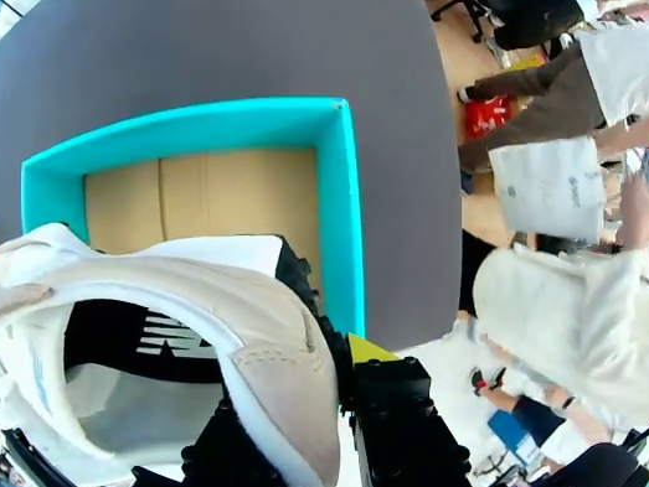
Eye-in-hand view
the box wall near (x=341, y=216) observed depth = 24.0 centimeters
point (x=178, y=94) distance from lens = 28.2 centimeters
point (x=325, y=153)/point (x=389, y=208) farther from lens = Point (x=389, y=208)
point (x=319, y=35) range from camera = 30.7 centimeters
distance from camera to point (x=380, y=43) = 32.6 centimeters
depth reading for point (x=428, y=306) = 40.8 centimeters
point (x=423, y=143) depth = 36.4 centimeters
